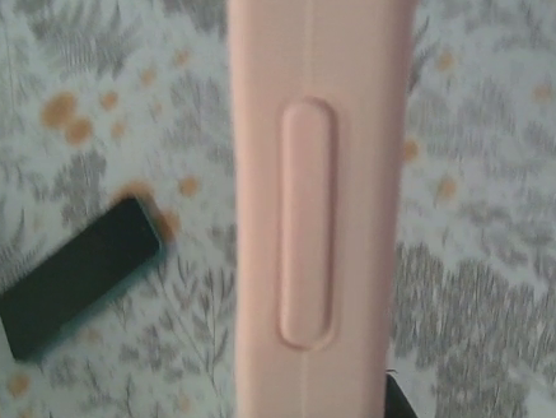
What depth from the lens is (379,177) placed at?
0.149ft

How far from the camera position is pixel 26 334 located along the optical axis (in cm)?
44.6

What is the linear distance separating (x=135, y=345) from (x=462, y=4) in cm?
36.5

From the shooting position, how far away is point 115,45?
0.552m

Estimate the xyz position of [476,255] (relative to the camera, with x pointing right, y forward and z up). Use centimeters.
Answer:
(13.0, 34.5, -3.0)

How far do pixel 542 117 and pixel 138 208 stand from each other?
31.6cm

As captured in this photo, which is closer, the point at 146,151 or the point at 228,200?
the point at 228,200

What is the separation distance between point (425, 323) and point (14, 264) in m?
0.351

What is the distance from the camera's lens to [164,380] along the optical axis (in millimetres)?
394

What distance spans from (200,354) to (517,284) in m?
0.220

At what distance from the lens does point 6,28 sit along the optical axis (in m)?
0.625

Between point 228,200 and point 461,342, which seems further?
point 228,200

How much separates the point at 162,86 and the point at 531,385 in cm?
38.8

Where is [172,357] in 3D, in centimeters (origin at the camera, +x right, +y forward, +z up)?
(-7.4, 39.9, -10.6)

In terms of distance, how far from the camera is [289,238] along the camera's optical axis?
4.7 cm

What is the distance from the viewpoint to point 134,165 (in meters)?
0.484

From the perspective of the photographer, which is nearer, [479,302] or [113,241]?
[479,302]

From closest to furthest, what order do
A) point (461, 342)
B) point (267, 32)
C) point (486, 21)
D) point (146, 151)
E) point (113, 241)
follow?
point (267, 32) → point (461, 342) → point (486, 21) → point (113, 241) → point (146, 151)

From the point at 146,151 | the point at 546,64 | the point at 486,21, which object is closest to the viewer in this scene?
the point at 546,64

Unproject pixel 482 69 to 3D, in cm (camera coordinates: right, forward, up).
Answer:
(15.4, 39.5, 10.4)

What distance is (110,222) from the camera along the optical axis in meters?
0.459

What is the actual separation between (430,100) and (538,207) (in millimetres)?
115

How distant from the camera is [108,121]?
1.688ft
